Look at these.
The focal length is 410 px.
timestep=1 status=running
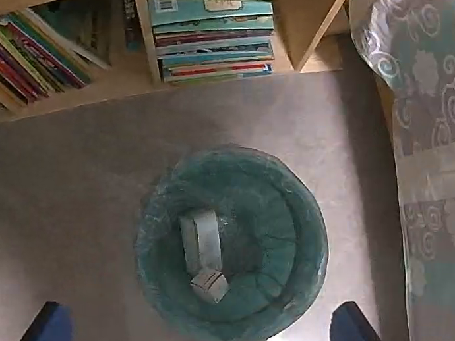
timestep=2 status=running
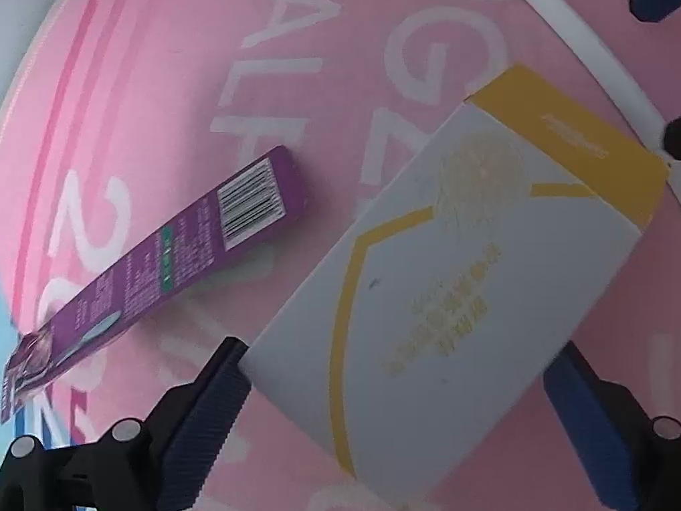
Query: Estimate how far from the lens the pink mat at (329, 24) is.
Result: 16.2 centimetres
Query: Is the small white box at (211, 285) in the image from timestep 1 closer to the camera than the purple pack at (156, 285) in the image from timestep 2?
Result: No
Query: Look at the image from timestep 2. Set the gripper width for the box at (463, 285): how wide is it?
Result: 5.8 centimetres
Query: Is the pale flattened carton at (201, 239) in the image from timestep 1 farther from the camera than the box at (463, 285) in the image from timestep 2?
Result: Yes
